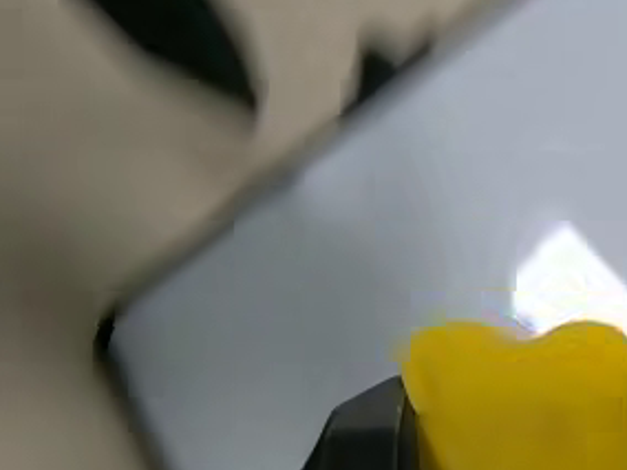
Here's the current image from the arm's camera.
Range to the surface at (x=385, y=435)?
3.2 in
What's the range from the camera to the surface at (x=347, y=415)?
3.6 in
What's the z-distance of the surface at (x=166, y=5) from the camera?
7.8 in
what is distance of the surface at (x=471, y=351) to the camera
3.8 in
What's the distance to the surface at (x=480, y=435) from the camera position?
3.5 in
